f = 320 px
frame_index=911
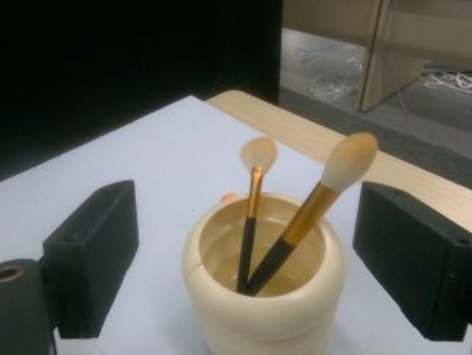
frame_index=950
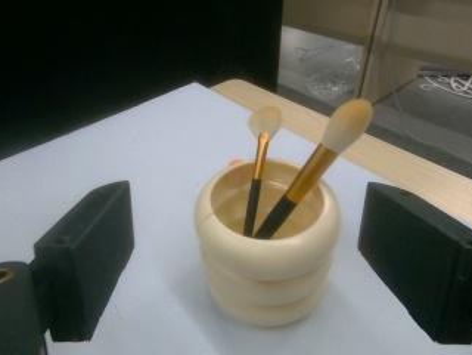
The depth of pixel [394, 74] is 171.4 cm.
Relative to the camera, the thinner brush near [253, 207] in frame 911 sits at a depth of 22.6 cm.
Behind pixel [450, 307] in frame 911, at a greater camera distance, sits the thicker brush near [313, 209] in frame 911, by 12.7 cm.
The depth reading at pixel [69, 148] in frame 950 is 44.9 cm.
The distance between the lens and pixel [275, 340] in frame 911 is 18.7 cm.
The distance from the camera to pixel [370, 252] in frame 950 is 9.9 cm.
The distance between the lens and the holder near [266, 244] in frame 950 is 19.4 cm.
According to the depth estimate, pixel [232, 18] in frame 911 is 119.0 cm from the camera.
